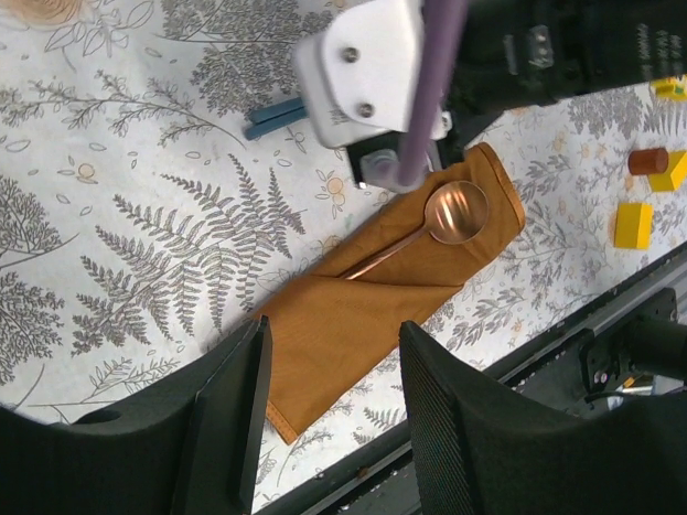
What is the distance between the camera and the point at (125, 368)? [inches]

I'd say 10.6 inches.

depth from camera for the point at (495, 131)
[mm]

It's about 420 millimeters away.

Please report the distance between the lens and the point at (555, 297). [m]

Around 0.484 meters.

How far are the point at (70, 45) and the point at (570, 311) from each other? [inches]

Roughly 19.3 inches.

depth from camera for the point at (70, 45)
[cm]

Somewhere near 24.5 centimeters.

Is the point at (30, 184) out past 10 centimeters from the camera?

yes

